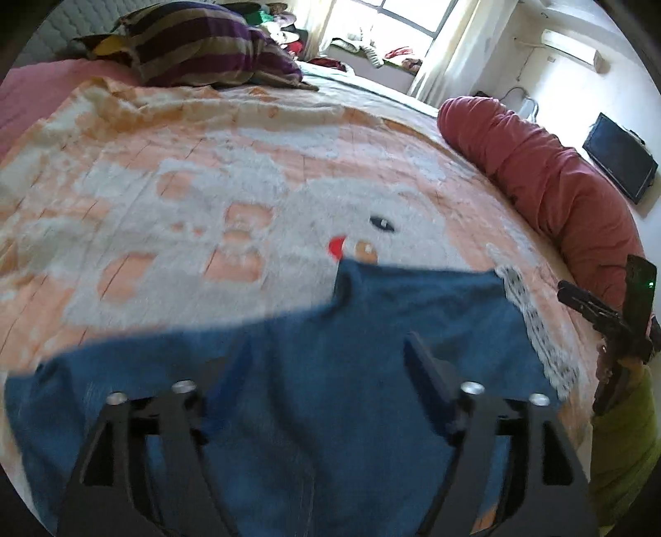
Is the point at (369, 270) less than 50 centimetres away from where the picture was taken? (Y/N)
Y
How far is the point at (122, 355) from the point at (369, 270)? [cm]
18.9 centimetres
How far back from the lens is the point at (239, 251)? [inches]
8.1 inches
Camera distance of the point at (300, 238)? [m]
0.237 metres
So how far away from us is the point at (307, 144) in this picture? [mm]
373 millimetres
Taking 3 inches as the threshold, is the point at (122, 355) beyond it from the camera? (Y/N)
Y
